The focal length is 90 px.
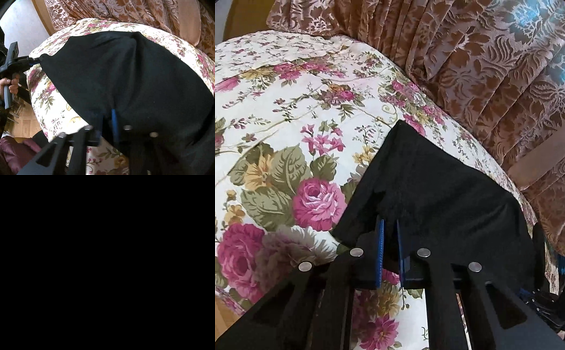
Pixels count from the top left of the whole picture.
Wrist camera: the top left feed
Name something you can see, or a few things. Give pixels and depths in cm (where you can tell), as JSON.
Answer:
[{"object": "dark red cushion", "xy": [12, 153]}, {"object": "wooden floor", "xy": [25, 122]}, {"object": "black pants", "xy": [134, 75], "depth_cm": 14.3}, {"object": "floral bedspread", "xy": [51, 108], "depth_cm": 16.1}]

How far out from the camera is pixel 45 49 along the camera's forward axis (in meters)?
0.407

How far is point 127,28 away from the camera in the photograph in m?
0.311

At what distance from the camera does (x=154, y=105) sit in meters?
0.115

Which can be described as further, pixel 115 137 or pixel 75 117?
pixel 75 117

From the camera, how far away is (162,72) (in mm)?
133

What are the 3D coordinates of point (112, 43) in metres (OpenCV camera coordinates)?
(0.012, -0.113, 0.197)

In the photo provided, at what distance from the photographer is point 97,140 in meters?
0.062

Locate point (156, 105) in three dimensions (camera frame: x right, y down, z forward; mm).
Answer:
(75, 28, 114)

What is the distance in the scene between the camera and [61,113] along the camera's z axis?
14.8 centimetres

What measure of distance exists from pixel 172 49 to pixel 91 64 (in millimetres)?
262

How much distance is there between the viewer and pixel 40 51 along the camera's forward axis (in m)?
0.429

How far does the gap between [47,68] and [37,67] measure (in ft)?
0.579

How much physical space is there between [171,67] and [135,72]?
3.12 inches

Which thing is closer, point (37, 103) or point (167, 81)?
point (167, 81)

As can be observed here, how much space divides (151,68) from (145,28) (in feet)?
1.000

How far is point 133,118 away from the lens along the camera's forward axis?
0.110 metres

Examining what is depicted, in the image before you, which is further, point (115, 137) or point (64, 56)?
point (64, 56)
